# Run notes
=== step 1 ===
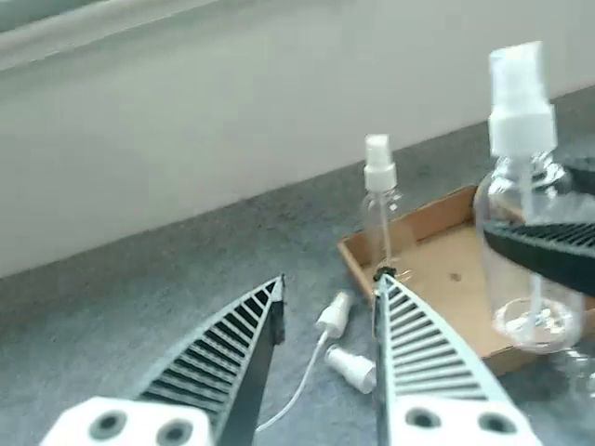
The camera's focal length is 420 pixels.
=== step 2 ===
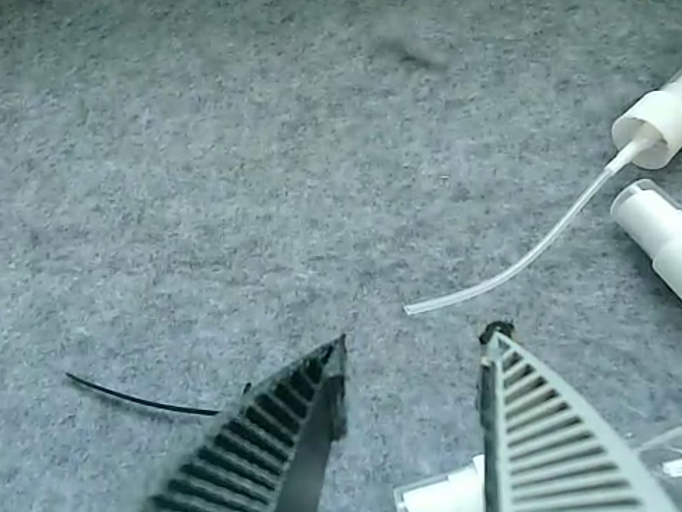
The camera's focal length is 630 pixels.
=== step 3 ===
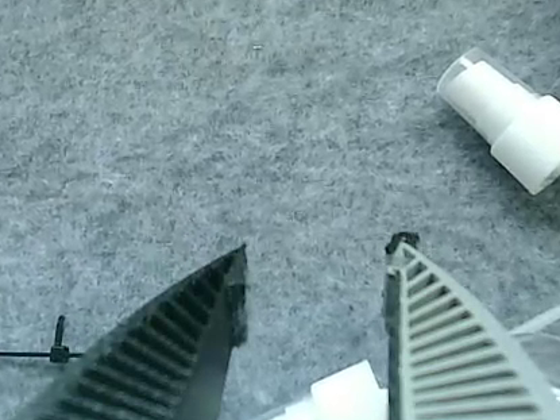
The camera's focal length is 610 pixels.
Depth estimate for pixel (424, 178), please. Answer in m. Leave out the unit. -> 0.183
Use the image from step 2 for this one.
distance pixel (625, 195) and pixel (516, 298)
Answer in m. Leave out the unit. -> 0.050
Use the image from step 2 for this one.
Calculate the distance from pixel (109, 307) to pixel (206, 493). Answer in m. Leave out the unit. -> 0.178
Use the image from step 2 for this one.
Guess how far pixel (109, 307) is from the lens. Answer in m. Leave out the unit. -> 0.254
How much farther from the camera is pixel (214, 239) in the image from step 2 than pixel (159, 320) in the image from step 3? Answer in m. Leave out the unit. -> 0.152
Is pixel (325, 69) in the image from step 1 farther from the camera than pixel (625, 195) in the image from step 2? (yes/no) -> Yes.
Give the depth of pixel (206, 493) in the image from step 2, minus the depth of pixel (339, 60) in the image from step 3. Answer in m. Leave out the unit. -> -0.104
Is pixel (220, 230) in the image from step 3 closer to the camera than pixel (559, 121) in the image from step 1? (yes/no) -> Yes.
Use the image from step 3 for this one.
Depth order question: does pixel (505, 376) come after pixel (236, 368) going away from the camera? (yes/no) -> No.
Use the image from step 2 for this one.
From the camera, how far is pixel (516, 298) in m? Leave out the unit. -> 0.215
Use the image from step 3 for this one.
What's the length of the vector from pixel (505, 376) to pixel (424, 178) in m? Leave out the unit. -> 0.098
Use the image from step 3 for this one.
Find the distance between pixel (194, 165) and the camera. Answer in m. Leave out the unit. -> 0.197
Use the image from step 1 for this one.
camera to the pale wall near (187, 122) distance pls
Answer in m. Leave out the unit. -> 0.485
